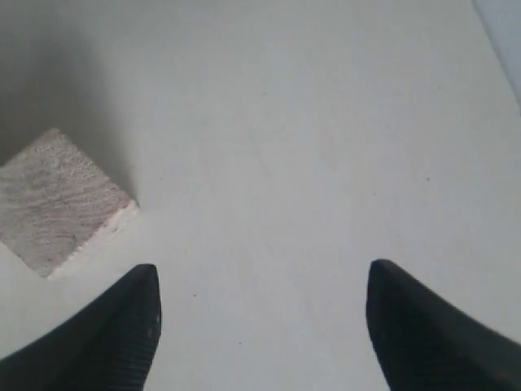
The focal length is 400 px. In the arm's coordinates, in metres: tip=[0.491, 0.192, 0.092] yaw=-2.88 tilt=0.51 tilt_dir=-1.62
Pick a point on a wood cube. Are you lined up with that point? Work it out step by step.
Wood cube: at (62, 208)
Where the gripper would land: (222, 261)
Error right in the image ~ -0.076 m
Error up in the image ~ 0.026 m
Image right, in the arm's axes = (cos(yaw), sin(yaw)) = (cos(-2.88), sin(-2.88)) = (-0.966, -0.259)
Image up, in the arm's axes = (-sin(yaw), cos(yaw)) = (0.259, -0.966)
Move = error right * image right + error up * image up = -0.076 * (-0.966, -0.259) + 0.026 * (0.259, -0.966) = (0.080, -0.005) m
Target = tip + move = (0.491, 0.192) + (0.080, -0.005) = (0.571, 0.187) m
Distance to move = sqrt(0.080**2 + (-0.005)**2) = 0.080 m
Lined up (within 0.02 m)? 0.080 >= 0.02, so no
